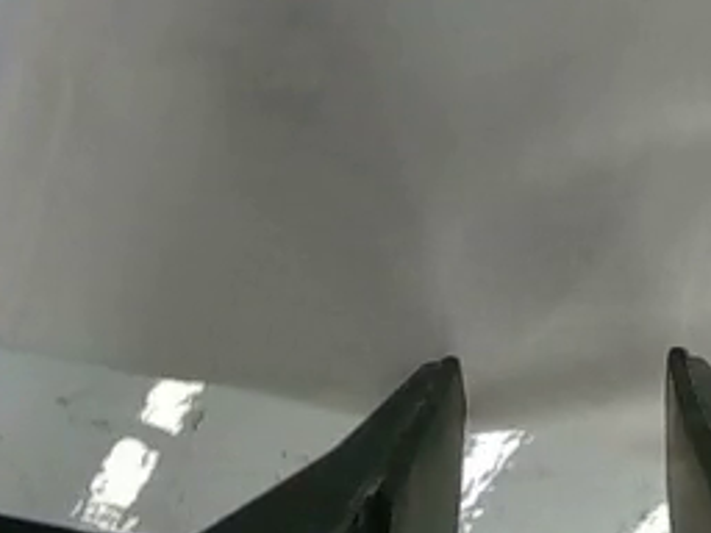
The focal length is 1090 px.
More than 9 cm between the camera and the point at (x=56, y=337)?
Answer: Yes
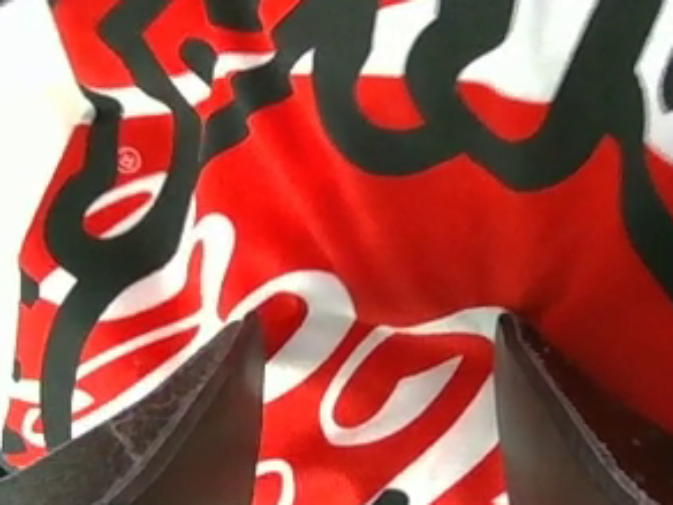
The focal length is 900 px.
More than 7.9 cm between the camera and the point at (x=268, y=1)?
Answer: Yes
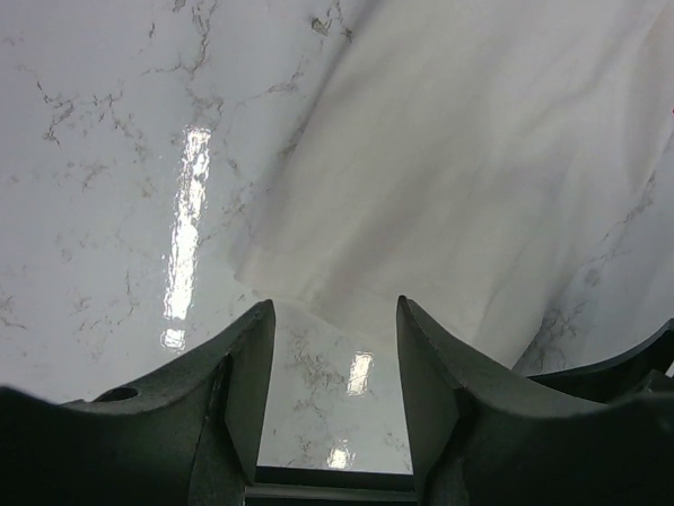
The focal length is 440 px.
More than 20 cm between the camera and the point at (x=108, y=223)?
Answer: Yes
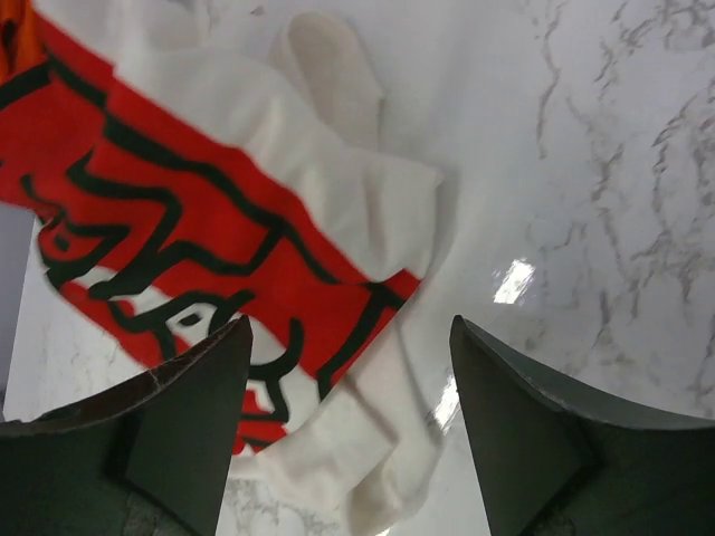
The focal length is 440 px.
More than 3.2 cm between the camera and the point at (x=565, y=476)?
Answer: Yes
